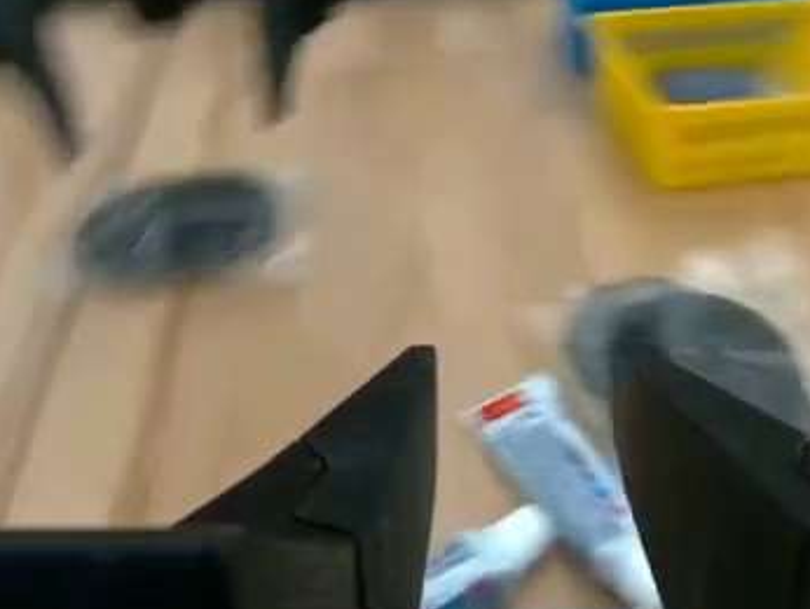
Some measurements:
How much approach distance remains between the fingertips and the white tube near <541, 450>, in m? 0.122 meters.
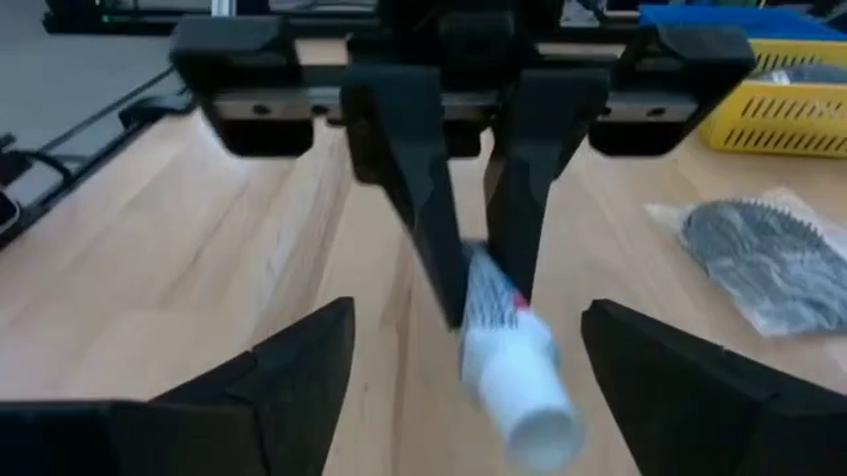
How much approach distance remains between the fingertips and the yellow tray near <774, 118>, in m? 0.211 meters.
